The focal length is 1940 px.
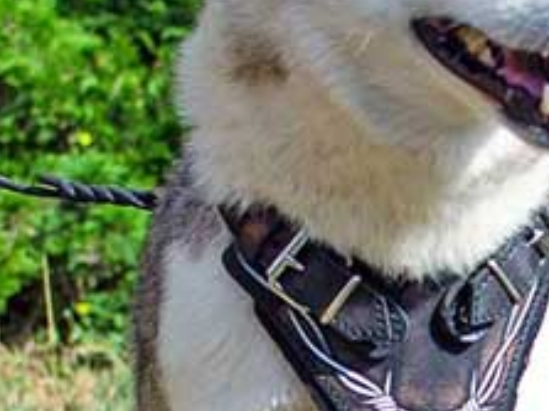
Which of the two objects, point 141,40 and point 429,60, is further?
point 141,40

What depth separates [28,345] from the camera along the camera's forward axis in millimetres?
5738

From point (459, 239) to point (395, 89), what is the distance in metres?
0.24

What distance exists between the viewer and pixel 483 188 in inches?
106

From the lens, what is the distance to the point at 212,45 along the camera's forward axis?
2792mm

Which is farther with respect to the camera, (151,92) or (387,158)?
(151,92)

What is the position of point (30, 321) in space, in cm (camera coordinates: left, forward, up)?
(73, 589, -35)

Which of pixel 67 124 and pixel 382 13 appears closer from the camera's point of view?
pixel 382 13

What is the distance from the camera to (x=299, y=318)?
2.62 m

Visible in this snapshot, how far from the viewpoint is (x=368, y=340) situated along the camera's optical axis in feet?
8.63

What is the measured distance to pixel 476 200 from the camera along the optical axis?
2702mm

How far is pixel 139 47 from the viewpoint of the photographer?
6.13m

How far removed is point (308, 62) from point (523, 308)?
458 mm

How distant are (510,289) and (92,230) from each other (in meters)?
3.09

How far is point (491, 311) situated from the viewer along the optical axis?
2682mm

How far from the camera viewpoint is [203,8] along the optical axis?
2.89m

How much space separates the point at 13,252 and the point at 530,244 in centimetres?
297

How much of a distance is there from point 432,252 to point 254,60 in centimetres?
36

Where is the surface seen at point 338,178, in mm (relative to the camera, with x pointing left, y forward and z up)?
(-88, 2680, 37)

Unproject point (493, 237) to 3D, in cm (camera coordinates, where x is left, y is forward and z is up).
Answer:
(-31, 272, -4)

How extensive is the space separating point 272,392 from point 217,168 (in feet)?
1.10
